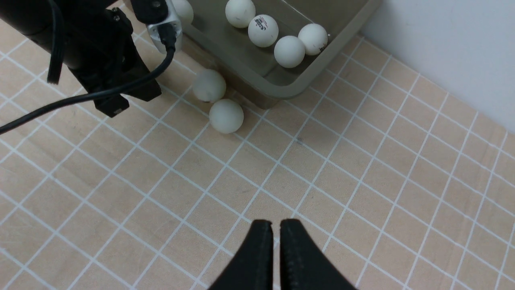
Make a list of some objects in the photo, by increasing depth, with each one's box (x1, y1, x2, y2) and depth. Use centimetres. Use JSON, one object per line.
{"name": "gray tray", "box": [183, 0, 381, 109], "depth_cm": 37.2}
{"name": "white ball", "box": [209, 99, 244, 134], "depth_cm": 41.6}
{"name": "white ball", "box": [192, 69, 227, 102], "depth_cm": 43.4}
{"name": "white ball", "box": [274, 36, 305, 68], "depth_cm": 46.0}
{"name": "white ball", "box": [248, 14, 279, 48], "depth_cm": 46.3}
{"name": "white ball", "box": [298, 23, 328, 56], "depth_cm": 47.1}

